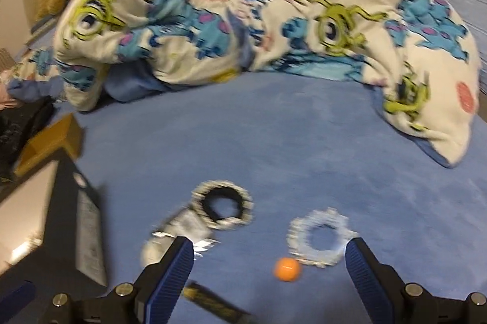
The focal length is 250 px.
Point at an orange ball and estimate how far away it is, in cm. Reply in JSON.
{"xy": [287, 269], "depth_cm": 22.0}
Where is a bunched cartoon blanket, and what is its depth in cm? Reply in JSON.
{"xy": [253, 16], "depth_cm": 53.6}
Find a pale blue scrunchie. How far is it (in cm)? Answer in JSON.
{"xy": [319, 236], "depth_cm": 25.4}
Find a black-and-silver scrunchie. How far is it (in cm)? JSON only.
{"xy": [225, 210], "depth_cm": 30.0}
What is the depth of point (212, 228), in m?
0.282
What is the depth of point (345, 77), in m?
0.491
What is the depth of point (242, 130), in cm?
42.3
